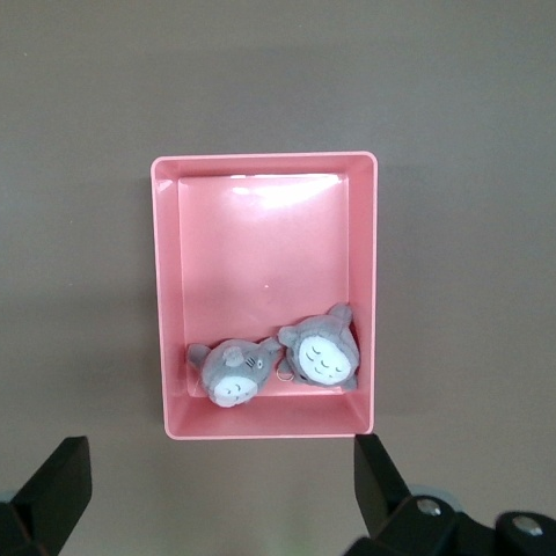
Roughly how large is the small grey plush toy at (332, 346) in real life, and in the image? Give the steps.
Real span ≈ 8.4 cm
Opposite edges: (288, 348), (357, 346)
Apparent span = √((357 - 288)² + (348 - 346)²) = 69 px
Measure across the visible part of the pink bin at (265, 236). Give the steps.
Real span ≈ 24.4 cm
Opposite edges: (159, 298), (374, 293)
Apparent span = √((374 - 159)² + (298 - 293)²) = 215 px
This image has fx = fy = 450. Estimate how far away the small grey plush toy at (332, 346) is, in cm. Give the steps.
Distance from the camera = focal length × real span / apparent span = 450 × 8.4 / 69 = 54.8 cm
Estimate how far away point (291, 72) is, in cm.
55.6
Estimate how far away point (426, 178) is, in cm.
57.0
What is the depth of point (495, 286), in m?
0.587
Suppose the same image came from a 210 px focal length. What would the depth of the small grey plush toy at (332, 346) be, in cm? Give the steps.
Distance from the camera = focal length × real span / apparent span = 210 × 8.4 / 69 = 25.6 cm
